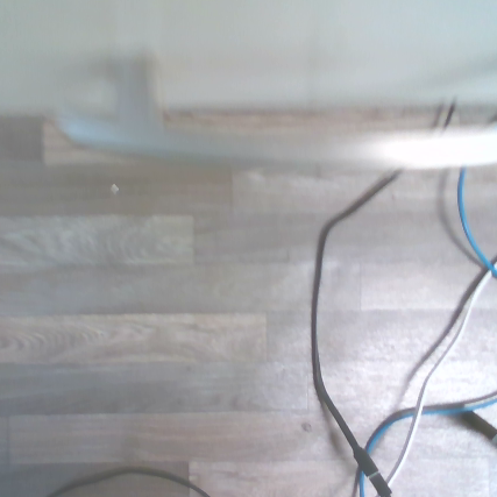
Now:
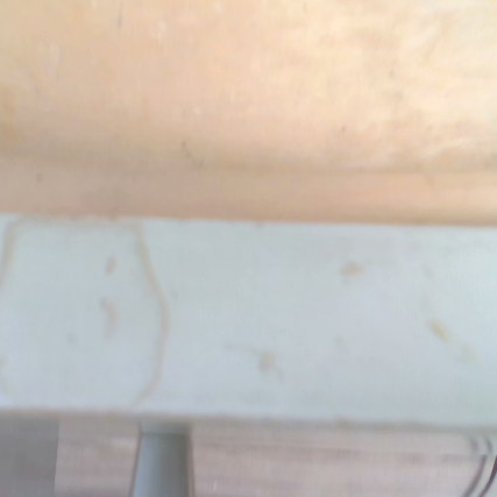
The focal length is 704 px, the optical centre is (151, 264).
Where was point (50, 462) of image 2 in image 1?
[37, 141]
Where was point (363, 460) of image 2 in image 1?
[328, 119]
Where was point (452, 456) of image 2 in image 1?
[410, 109]
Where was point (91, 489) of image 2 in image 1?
[78, 162]
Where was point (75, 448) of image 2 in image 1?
[59, 127]
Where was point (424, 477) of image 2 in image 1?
[383, 130]
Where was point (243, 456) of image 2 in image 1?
[217, 124]
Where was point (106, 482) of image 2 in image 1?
[91, 155]
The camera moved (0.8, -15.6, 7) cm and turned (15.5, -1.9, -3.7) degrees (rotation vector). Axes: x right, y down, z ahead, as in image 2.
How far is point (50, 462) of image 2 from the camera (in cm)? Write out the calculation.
Same point in image 1: (37, 141)
Lens distortion: small
With the camera's turn undone = (37, 141) rotated by (-15.5, 1.9, 3.7) degrees = (64, 327)
Shift in y = 327 - 462 = -135 px
Pixels from centre = 327 - 264 = 63 px
Depth = (focal length * move down - pixels from centre * move ahead) / shift = (704 * (-15.6) - 63 * 7) / (-135) = (-10982.4 - 441) / (-135) = -11423.4 / (-135) = 84.6 cm
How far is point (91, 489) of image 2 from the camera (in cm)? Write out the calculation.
Same point in image 1: (78, 162)
Lens distortion: small
With the camera's turn undone = (78, 162) rotated by (-15.5, 1.9, 3.7) degrees = (102, 350)
Shift in y = 350 - 489 = -139 px
Pixels from centre = 350 - 264 = 86 px
Depth = (focal length * move down - pixels from centre * move ahead) / shift = (704 * (-15.6) - 86 * 7) / (-139) = (-10982.4 - 602) / (-139) = -11584.4 / (-139) = 83.3 cm
